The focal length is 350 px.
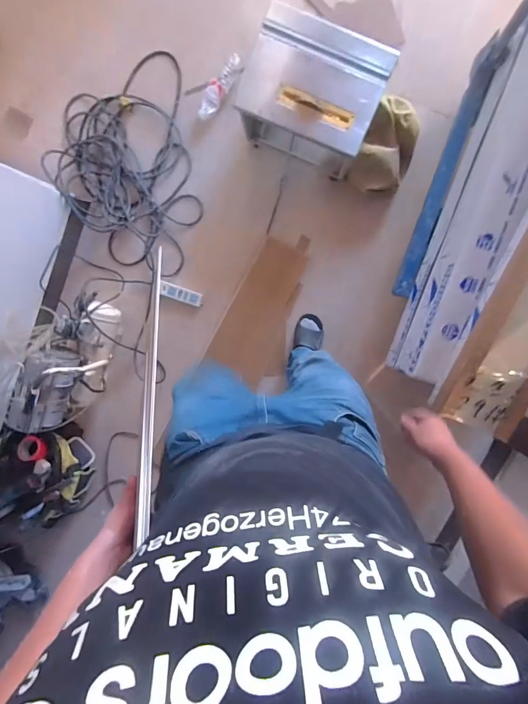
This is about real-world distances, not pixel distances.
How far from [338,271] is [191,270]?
2.068 feet

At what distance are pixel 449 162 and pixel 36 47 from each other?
153.8 cm

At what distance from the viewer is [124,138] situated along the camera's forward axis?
1.384 m

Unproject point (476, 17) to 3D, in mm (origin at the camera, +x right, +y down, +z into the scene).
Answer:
(724, -1141, 1193)

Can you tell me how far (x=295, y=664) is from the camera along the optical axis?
17.9 cm

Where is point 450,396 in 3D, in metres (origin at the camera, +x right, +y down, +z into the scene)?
(0.485, 0.114, 0.910)

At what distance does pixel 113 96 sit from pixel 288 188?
767mm

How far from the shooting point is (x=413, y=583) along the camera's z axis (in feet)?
0.704

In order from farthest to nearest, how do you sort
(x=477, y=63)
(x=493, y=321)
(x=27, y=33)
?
(x=27, y=33) > (x=477, y=63) > (x=493, y=321)

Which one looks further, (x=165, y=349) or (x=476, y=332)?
(x=165, y=349)

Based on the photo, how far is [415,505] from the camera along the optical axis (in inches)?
54.62

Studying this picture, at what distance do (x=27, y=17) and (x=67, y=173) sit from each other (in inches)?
20.87

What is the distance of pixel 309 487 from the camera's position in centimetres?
31.7

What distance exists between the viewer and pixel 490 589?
40.5 cm

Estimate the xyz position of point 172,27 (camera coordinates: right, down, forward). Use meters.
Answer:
(-0.342, -1.207, 1.305)

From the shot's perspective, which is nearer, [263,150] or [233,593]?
[233,593]

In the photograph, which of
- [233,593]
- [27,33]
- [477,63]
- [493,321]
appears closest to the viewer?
[233,593]

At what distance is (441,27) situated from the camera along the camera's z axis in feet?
4.172

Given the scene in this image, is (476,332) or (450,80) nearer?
(476,332)

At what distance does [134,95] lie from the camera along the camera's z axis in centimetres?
137.1

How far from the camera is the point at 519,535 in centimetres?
43.2

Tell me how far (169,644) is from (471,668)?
15.6 centimetres

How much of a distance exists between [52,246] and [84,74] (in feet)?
2.227
